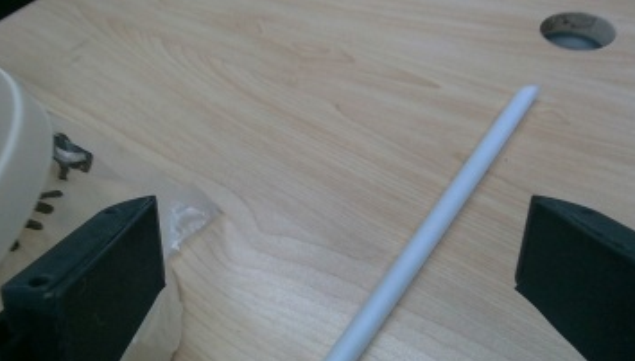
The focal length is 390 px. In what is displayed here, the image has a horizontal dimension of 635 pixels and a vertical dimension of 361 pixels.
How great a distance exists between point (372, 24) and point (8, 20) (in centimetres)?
43.3

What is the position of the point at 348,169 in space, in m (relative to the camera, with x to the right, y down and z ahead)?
(0.020, -0.007, 0.250)

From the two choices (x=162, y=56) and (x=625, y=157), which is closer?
(x=625, y=157)

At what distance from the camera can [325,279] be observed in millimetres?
209

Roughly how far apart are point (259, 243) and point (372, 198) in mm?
72

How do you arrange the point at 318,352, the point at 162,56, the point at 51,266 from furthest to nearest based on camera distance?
the point at 162,56, the point at 318,352, the point at 51,266

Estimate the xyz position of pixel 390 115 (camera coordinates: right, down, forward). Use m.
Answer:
(0.050, -0.045, 0.273)

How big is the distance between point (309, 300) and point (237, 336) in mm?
41

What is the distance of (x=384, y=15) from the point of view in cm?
34.7

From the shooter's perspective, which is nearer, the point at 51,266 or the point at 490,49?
the point at 51,266

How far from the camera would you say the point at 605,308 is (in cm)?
7.3

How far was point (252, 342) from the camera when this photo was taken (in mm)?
194

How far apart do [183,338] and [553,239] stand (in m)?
0.180

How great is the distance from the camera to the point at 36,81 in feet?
1.186

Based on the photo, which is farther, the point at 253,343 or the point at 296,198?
the point at 296,198

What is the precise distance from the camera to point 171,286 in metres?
0.205

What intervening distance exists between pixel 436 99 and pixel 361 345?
0.578 ft

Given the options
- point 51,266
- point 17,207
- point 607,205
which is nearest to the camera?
point 51,266

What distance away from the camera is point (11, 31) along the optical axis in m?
0.432

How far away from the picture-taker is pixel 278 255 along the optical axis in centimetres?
22.0

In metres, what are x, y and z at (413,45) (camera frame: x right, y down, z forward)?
(0.076, -0.108, 0.315)

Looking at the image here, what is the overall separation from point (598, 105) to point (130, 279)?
0.289m

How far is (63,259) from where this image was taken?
0.203 feet
